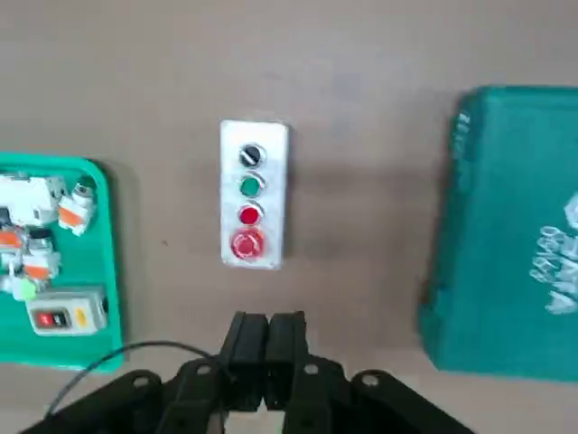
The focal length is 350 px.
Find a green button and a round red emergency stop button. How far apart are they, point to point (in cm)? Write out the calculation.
Green button: at (251, 187), depth ≈ 38.8 cm
Round red emergency stop button: at (247, 241), depth ≈ 40.2 cm
Gap across the image ≈ 6.1 cm
Depth gap = 40.2 - 38.8 = 1.4 cm
Straight-line distance = √(gap across the image² + depth gap²) = √(6.1² + 1.4²) = 6.3 cm
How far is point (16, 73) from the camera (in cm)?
45.0
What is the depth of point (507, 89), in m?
0.350
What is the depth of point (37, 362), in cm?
55.8
